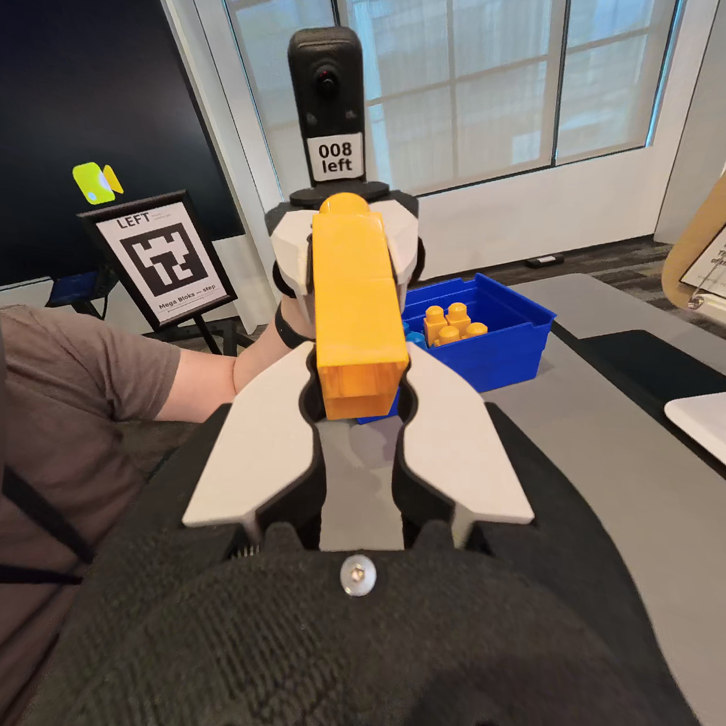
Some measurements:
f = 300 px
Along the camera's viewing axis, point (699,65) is 2.15 m out.
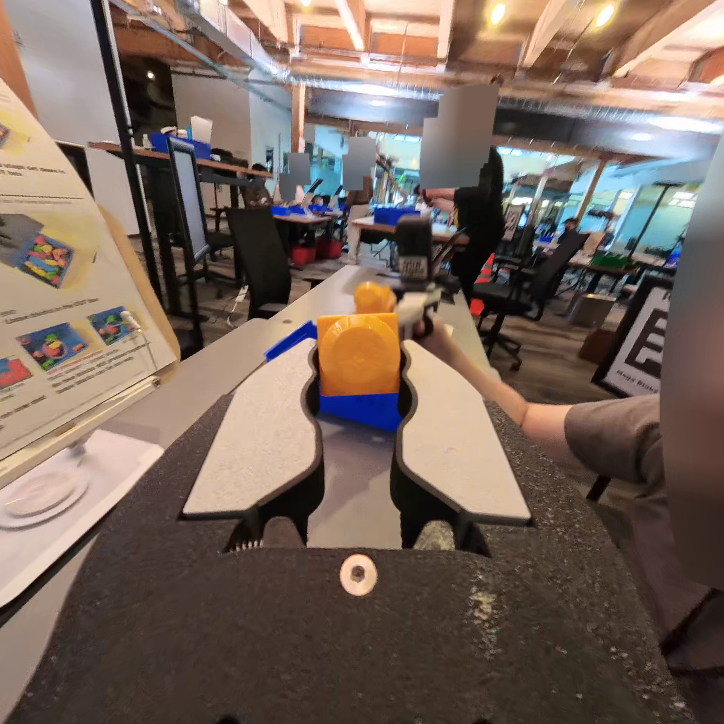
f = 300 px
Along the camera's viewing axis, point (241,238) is 1.34 m out.
